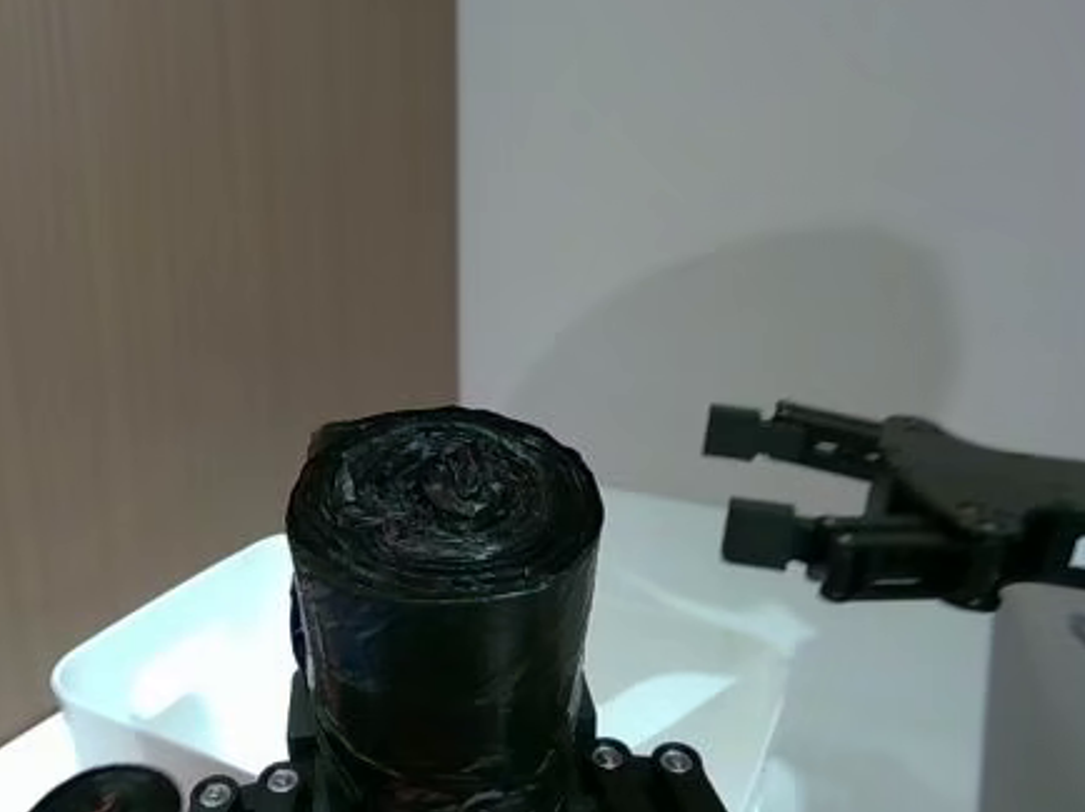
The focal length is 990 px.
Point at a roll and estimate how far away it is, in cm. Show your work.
Pixel: (441, 528)
Edge pixels: (305, 665), (584, 640)
Size in pixels = √((584 - 305)² + (665 - 640)²) = 280 px
Physical size ≈ 4.2 cm
Distance from the camera = focal length · physical size / size in pixels = 990 · 4.2 / 280 = 14.8 cm
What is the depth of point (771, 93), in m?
0.793
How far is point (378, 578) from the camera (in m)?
0.134
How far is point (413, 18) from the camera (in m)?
0.871
